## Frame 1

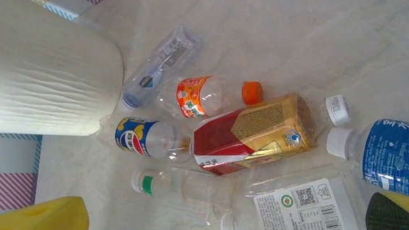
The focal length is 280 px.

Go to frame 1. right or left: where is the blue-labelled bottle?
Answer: right
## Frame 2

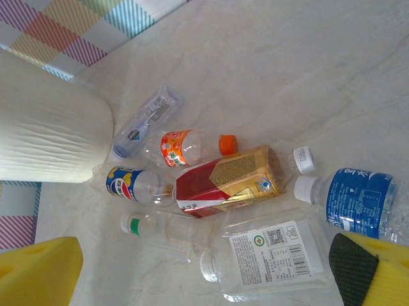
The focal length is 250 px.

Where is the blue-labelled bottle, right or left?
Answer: right
